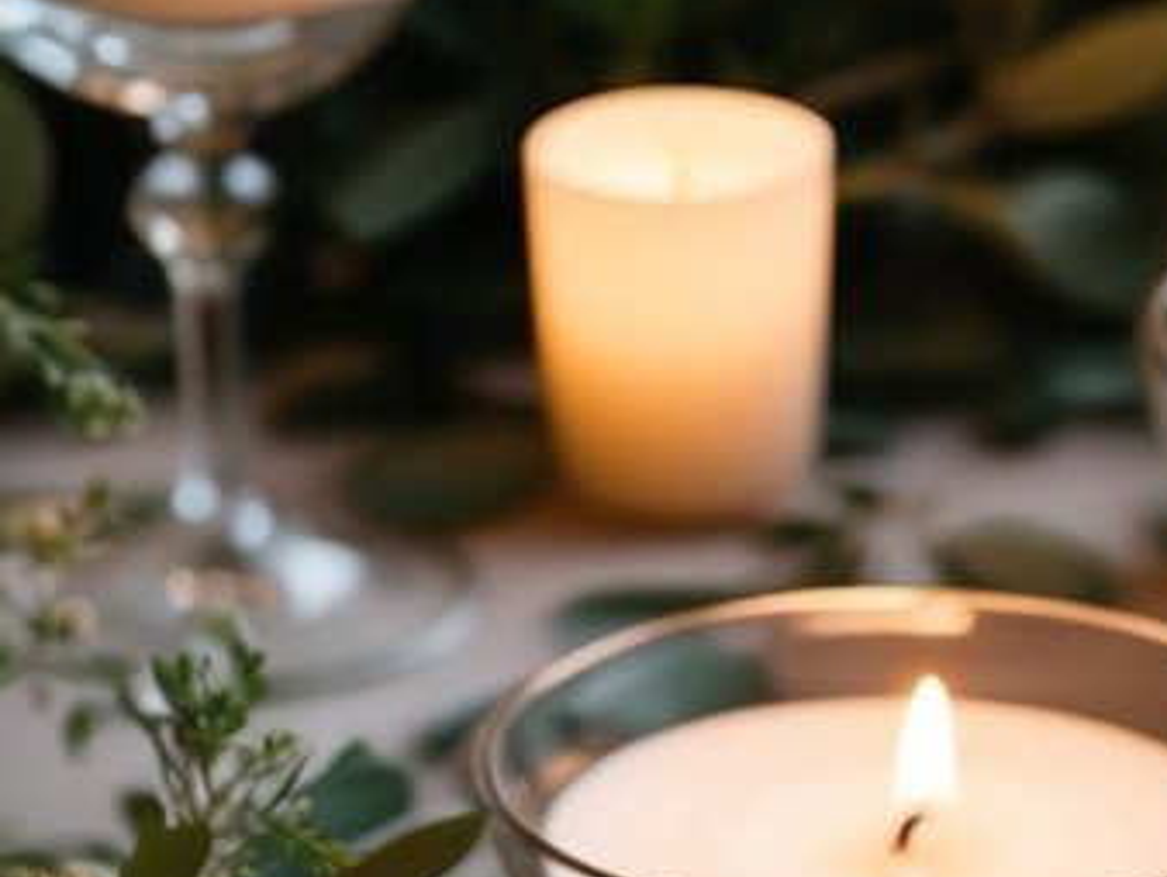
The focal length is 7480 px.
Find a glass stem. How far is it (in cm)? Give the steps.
Position in the image: (201, 315)
Opposite edges: (195, 105), (233, 567)
Span in the image = √((233 - 195)² + (567 - 105)²) = 464 px
Actual span ≈ 8.2 cm
Distance from the camera = focal length · actual span / span in the image = 7480 · 8.2 / 464 = 132.2 cm
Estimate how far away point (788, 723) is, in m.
1.19
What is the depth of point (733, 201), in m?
1.31
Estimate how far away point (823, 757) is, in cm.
118.3
